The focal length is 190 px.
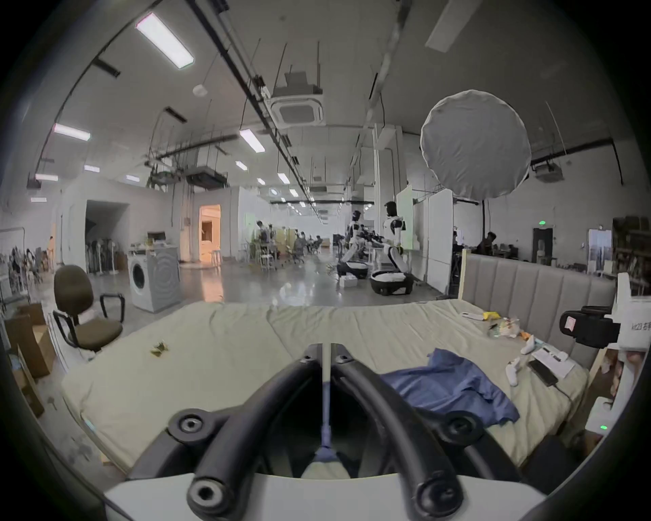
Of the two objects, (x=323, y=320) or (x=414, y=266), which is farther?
(x=414, y=266)

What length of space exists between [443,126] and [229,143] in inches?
301.93

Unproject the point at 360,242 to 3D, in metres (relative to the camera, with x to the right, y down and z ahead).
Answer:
(0.747, -0.418, 4.126)

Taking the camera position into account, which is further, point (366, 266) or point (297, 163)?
point (297, 163)

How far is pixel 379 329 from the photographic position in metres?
0.884

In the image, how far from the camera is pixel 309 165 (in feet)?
26.087

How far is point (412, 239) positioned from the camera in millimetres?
3791

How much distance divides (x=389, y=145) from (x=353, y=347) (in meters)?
6.891

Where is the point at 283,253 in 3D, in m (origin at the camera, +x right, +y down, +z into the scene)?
(-1.541, -0.298, 7.009)

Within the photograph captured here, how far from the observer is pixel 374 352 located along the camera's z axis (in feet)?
2.237

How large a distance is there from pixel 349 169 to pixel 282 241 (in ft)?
13.691

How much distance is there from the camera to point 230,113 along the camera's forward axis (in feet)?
14.502

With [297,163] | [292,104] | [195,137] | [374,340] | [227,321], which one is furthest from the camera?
[297,163]

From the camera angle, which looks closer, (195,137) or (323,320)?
(323,320)

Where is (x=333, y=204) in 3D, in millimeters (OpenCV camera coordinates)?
(303, -2323, 7703)

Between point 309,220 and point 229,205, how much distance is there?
3.222 meters

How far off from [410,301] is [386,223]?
1329 mm

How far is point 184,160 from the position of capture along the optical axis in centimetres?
546.8

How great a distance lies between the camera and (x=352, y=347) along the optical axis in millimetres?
723

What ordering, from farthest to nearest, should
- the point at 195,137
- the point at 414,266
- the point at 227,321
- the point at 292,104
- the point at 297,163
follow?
the point at 297,163
the point at 195,137
the point at 414,266
the point at 292,104
the point at 227,321

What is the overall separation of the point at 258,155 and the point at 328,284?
615.6cm

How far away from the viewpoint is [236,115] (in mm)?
4575

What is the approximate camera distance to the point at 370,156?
6799 millimetres
